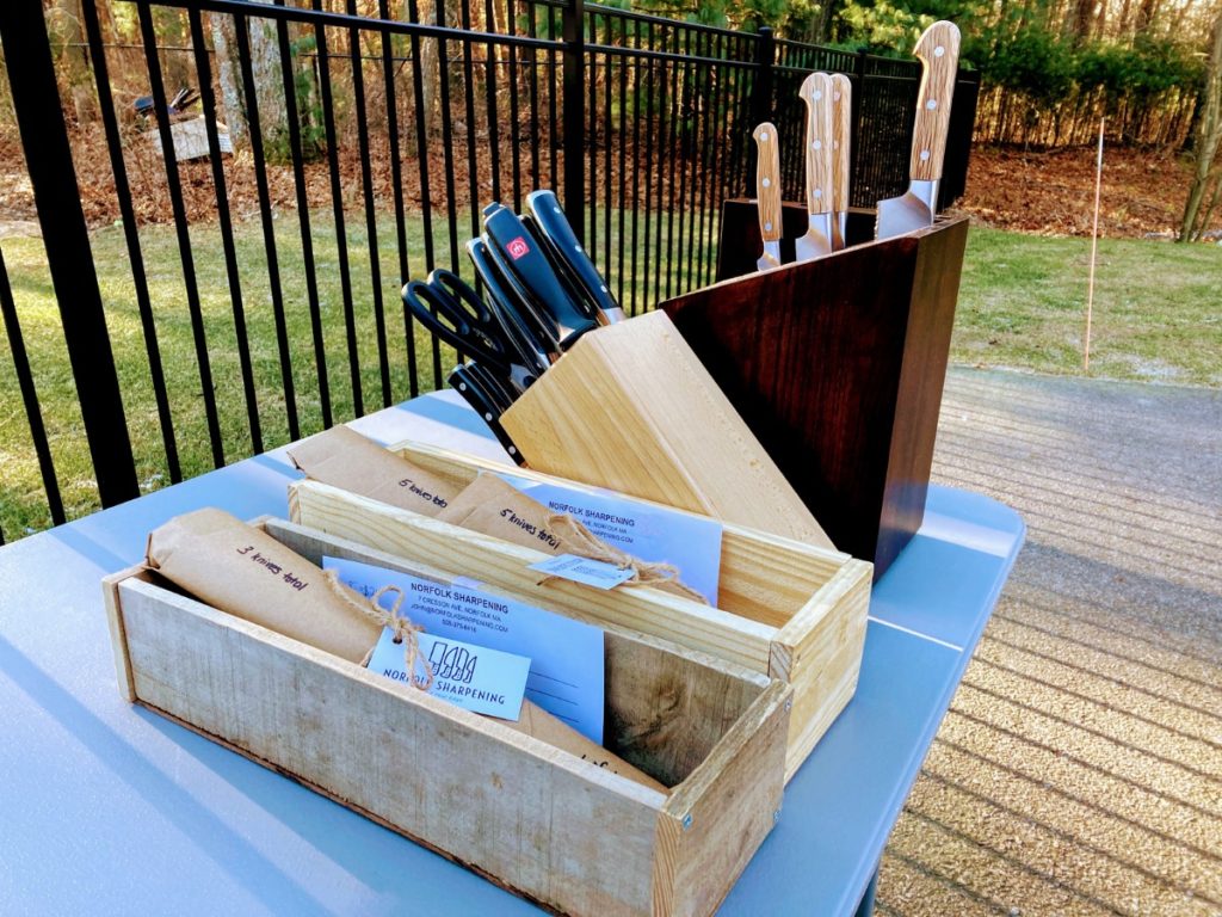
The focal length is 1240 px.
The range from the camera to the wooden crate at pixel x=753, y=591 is 781 millimeters.
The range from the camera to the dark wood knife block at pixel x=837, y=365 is 855 millimeters.
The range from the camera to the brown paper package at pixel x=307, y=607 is 697 millimeters.
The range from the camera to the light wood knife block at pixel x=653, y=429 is 816 millimeters.
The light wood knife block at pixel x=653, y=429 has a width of 104 millimeters.
